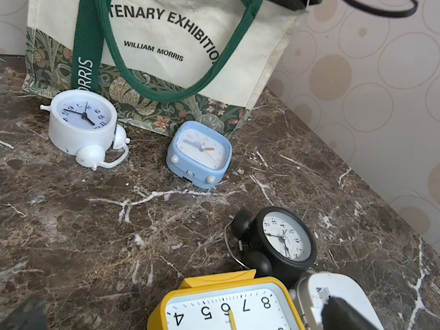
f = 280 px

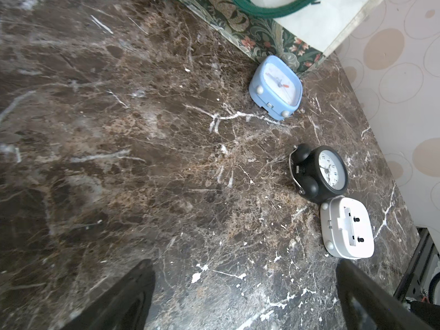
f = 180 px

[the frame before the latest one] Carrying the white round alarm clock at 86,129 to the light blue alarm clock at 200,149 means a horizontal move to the right in the frame.
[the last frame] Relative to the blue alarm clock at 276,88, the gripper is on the left.
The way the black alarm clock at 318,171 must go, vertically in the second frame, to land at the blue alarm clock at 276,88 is up.
